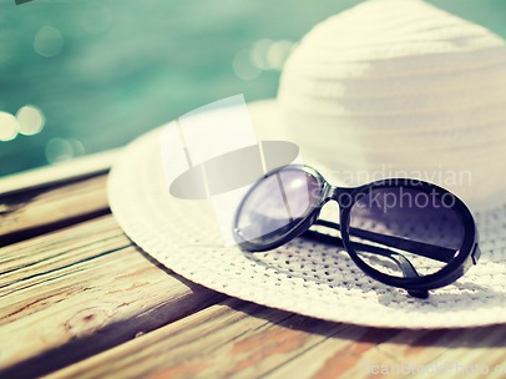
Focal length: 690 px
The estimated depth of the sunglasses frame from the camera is 404 mm.
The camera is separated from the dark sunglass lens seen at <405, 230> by 443 mm.
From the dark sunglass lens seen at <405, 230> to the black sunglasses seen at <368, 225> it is 24 mm.
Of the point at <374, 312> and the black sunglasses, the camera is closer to the point at <374, 312>.
